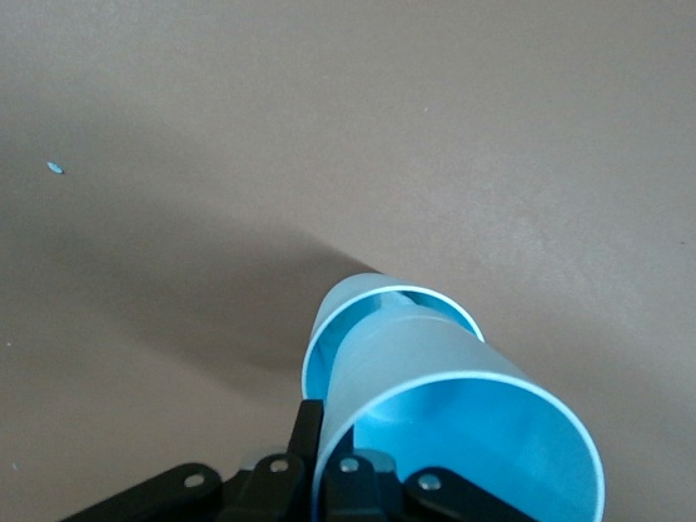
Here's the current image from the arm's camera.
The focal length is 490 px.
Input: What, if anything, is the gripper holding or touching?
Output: A light blue cup
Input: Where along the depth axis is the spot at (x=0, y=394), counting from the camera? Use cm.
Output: Roughly 25.6 centimeters
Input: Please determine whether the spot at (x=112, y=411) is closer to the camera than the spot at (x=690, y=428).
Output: Yes
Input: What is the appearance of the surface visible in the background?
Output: It is a plain, smooth, greyish-brown surface with a few tiny specks on it.
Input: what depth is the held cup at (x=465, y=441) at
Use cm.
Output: Roughly 17.7 centimeters
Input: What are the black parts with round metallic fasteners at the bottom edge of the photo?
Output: They are parts of the gripper.
